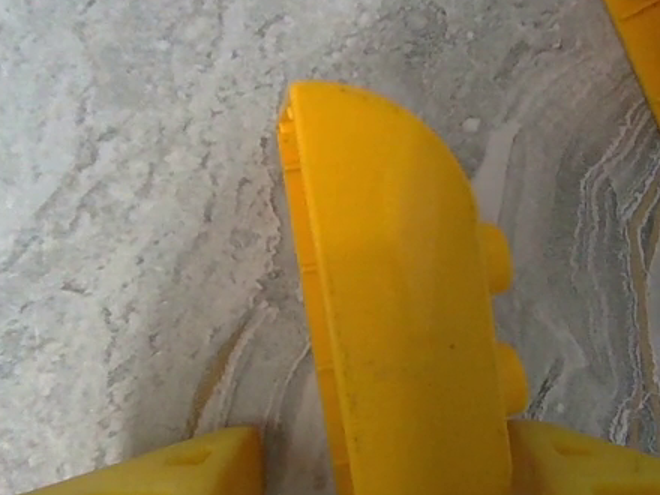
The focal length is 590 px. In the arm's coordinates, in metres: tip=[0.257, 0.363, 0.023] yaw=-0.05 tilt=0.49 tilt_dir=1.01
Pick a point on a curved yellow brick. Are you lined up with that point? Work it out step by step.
Curved yellow brick: pixel (398, 365)
Spot straight below the gripper: (383, 451)
Error right in the image ≈ -0.006 m (measured parallel to the ground, though from here the point appears right of the landing spot)
Error up in the image ≈ 0.022 m
Image right, in the arm's axes = (cos(yaw), sin(yaw)) = (cos(-0.05), sin(-0.05)) = (0.999, -0.050)
Image up, in the arm's axes = (-sin(yaw), cos(yaw)) = (0.050, 0.999)
Move = error right × image right + error up × image up = -0.006 × (0.999, -0.050) + 0.022 × (0.050, 0.999) = (-0.005, 0.022) m
Target = tip + move = (0.257, 0.363) + (-0.005, 0.022) = (0.252, 0.385) m
Distance to move = √((-0.005)² + 0.022²) = 0.023 m
Lined up (within 0.02 m)? 0.023 ≥ 0.02, so no
